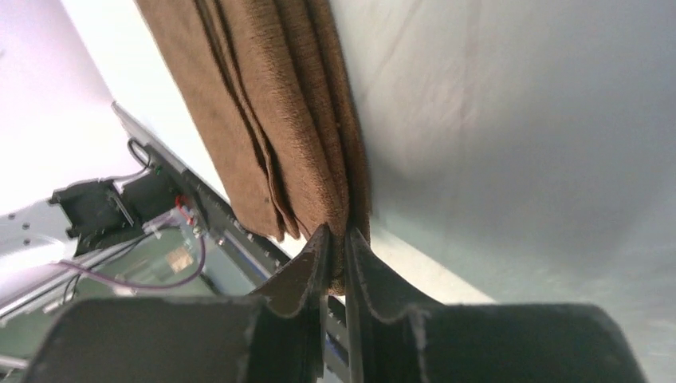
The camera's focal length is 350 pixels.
**Distance the end effector must still advance to come level with the cloth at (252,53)? Roughly is fine. Use a full sentence.**
The approach depth from the fingertips to the cloth is about 3 cm.

**Give me the side offset to the cloth, measured from the fingertips. Roughly is fine. Use a full sentence.**
Relative to the jaws, the side-to-side position of the cloth is 3 cm to the left.

